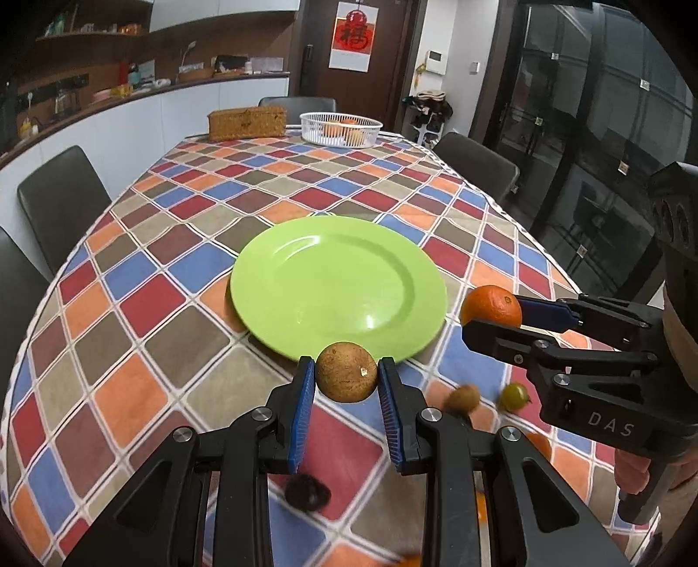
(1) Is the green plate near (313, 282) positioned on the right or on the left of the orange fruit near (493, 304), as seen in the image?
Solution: left
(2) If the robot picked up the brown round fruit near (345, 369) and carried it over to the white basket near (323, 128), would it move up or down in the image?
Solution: up
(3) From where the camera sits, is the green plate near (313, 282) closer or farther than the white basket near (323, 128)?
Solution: closer
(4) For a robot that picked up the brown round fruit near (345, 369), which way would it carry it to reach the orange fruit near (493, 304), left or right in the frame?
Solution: right
